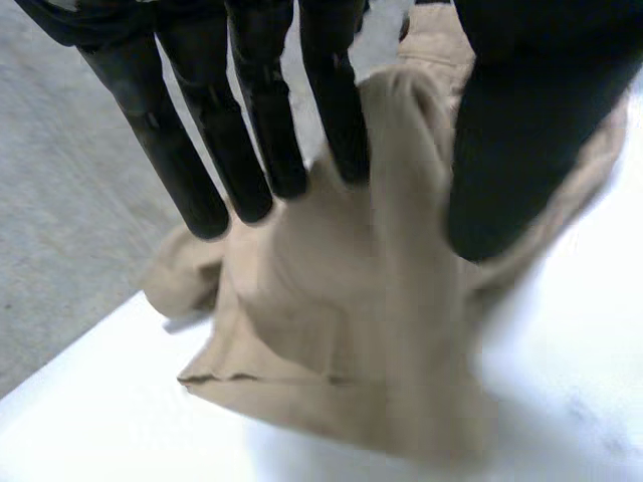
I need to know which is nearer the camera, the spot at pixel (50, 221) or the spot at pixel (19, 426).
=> the spot at pixel (19, 426)
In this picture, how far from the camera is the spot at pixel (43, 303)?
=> approx. 59.4 cm
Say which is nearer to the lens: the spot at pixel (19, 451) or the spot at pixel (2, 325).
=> the spot at pixel (19, 451)
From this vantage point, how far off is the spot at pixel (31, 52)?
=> approx. 58.3 cm
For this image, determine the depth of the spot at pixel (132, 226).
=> approx. 66.4 cm
